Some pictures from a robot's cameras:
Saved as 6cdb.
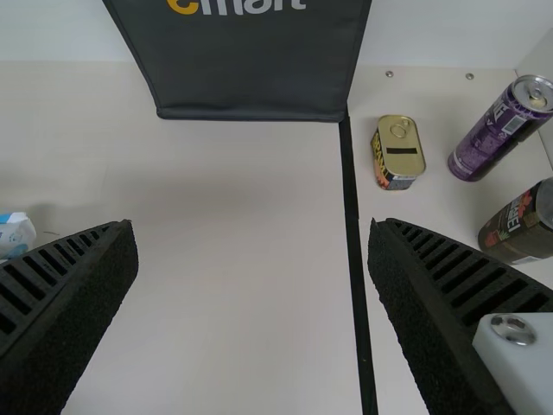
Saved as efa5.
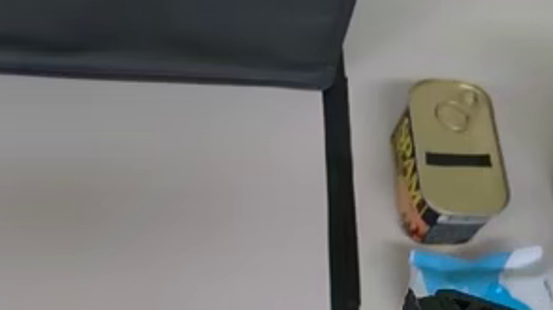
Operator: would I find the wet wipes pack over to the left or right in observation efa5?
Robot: right
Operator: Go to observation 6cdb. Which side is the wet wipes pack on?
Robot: left
